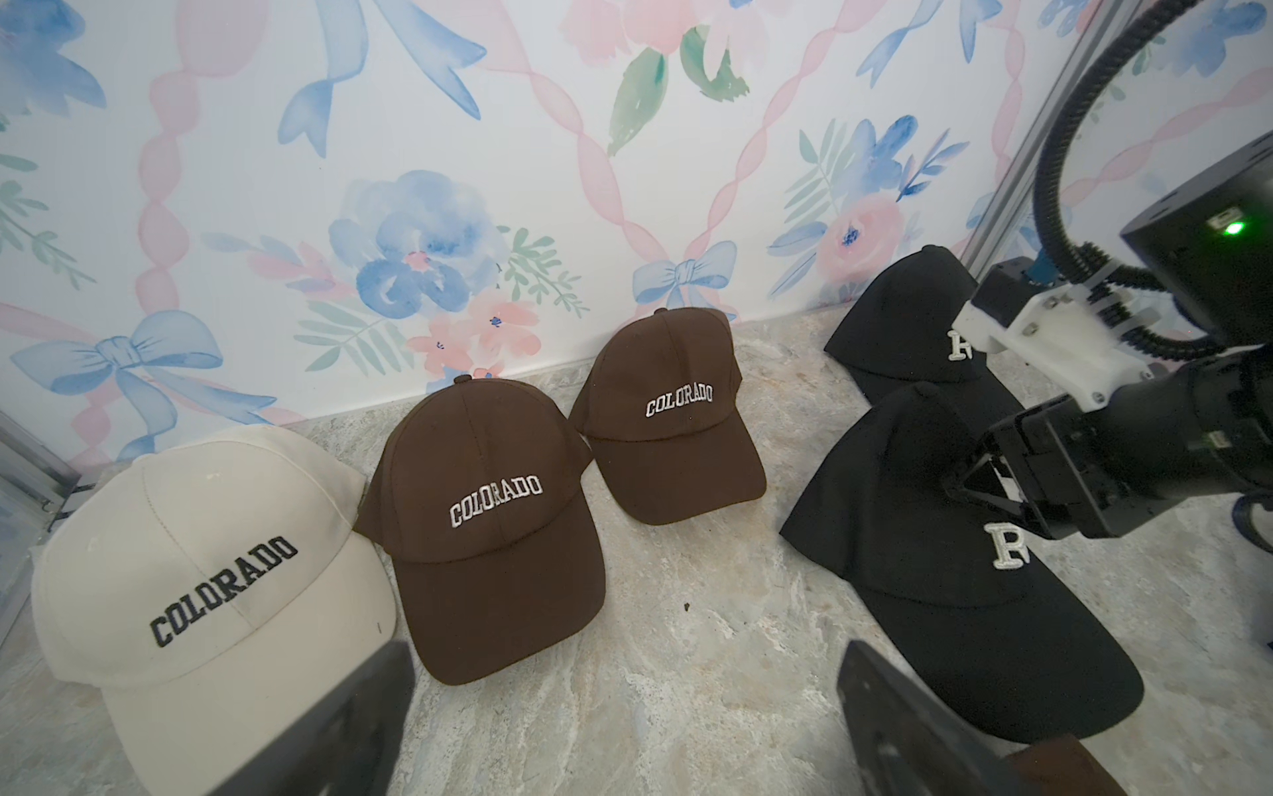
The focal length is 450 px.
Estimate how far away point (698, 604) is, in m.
0.360
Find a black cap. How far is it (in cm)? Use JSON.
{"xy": [1001, 639], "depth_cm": 33.7}
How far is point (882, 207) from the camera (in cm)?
61.0
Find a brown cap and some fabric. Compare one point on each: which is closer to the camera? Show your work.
Brown cap: at (656, 416), depth ≈ 43.7 cm
Fabric: at (214, 532), depth ≈ 29.4 cm
Compare the depths: 29.4 < 43.7
Closer: fabric
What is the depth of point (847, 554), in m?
0.371
